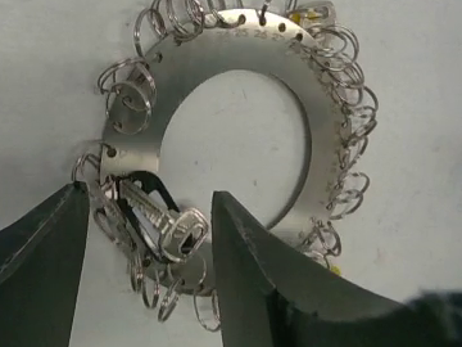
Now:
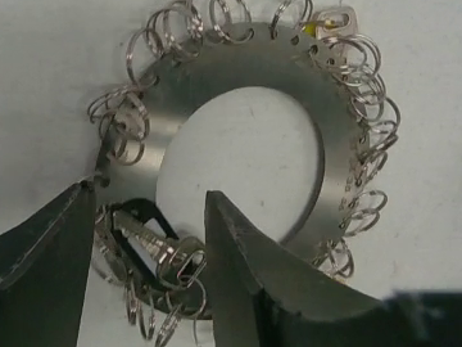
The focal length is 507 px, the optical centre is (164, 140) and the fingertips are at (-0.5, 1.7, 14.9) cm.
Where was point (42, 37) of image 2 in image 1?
[57, 13]
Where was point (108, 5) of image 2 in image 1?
out of view
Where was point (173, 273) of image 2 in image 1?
[175, 245]
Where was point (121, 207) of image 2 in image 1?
[126, 177]
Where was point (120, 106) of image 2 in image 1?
[128, 79]
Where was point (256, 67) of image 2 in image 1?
[247, 51]
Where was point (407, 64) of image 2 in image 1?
[381, 59]
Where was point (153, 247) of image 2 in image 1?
[155, 218]
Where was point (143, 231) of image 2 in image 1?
[146, 202]
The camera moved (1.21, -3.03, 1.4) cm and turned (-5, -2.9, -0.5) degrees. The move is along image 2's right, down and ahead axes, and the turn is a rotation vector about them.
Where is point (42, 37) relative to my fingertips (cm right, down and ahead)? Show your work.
Match in image 1: (57, 13)
Lens distortion: small
With the camera's turn undone = (57, 13) rotated by (5, 2.9, 0.5) degrees = (82, -35)
Shift in y = -35 - 37 = -72 px
Pixels from centre = -35 - 140 = -175 px
Depth = (focal length * move down - pixels from centre * move ahead) / shift = (507 * (-3.03) - (-175) * 1.4) / (-72) = (-1536.21 - (-245)) / (-72) = -1291.21 / (-72) = 17.9 cm
Right of the camera = (x - centre x) * depth / focal length = (42 - 164) * 17.9 / 507 = -4.3 cm
Down from the camera = (y - centre y) * depth / focal length = (37 - 140) * 17.9 / 507 = -3.6 cm
From the fingertips = (right, down, depth) - fingertips = (-4.3, -3.6, 17.9) - (-0.5, 1.7, 14.9) = (-3.8, -5.3, 3.0) cm
Between the fingers? no
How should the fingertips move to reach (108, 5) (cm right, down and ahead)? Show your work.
Match in image 1: out of view, so can't triangulate
Depth ~ 18.7 cm
Right of the camera = (x - centre x) * depth / focal length = (108 - 164) * 18.7 / 507 = -2.1 cm
Down from the camera = (y - centre y) * depth / focal length = (5 - 140) * 18.7 / 507 = -5.0 cm
From the fingertips = (right, down, depth) - fingertips = (-2.1, -5.0, 18.7) - (-0.5, 1.7, 14.9) = (-1.6, -6.7, 3.8) cm
Between the fingers? no
